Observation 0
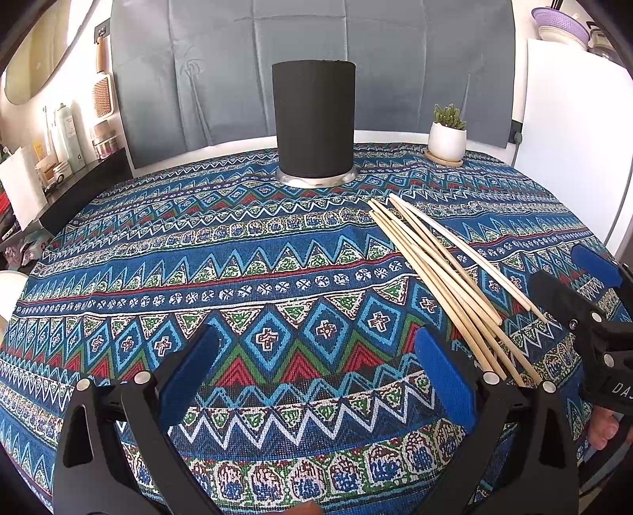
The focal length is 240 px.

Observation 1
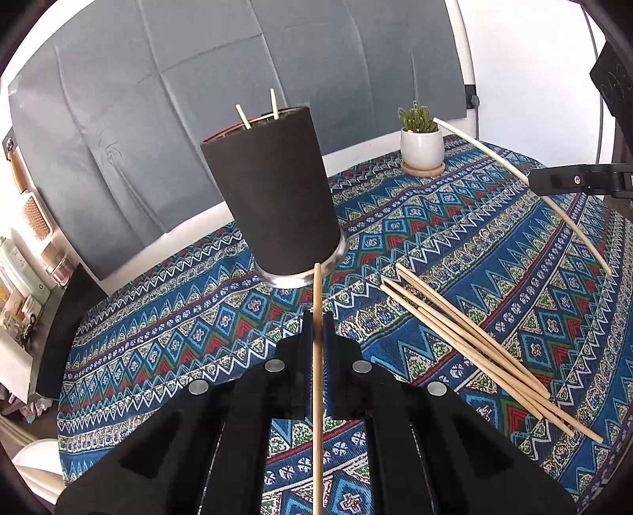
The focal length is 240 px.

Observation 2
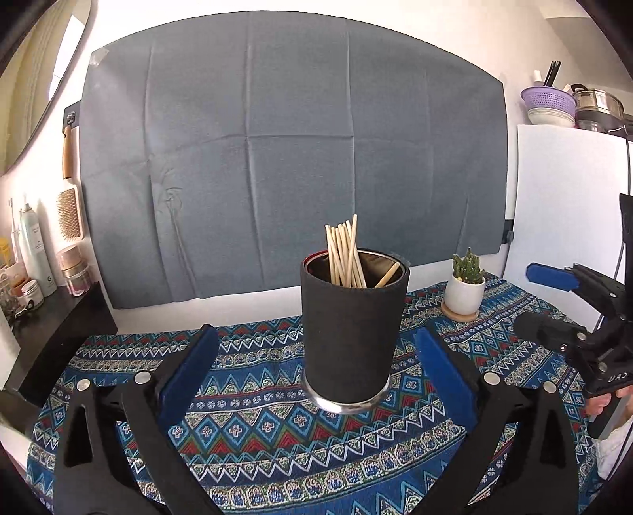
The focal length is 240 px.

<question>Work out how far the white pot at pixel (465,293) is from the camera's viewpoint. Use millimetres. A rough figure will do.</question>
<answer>371 millimeters</answer>
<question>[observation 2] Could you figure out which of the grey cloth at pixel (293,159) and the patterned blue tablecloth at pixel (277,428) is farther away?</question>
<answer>the grey cloth</answer>
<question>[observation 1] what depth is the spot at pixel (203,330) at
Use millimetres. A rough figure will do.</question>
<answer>241 millimeters</answer>
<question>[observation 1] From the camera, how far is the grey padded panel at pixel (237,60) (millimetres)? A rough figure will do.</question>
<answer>325 millimeters</answer>
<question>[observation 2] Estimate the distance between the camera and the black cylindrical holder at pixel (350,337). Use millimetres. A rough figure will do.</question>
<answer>206 millimeters</answer>
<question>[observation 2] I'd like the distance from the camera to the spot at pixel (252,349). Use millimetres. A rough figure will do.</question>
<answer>346 millimeters</answer>
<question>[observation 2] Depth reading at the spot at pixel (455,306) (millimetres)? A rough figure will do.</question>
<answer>390 millimeters</answer>
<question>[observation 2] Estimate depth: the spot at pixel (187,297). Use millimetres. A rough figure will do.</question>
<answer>462 millimeters</answer>
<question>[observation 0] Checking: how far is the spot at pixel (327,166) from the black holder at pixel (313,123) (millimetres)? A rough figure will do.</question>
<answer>58 millimeters</answer>
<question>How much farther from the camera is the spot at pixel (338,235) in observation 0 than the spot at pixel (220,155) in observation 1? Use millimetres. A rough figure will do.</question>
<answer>49 millimeters</answer>
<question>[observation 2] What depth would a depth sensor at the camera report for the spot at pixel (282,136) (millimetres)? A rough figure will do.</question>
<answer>406 millimeters</answer>
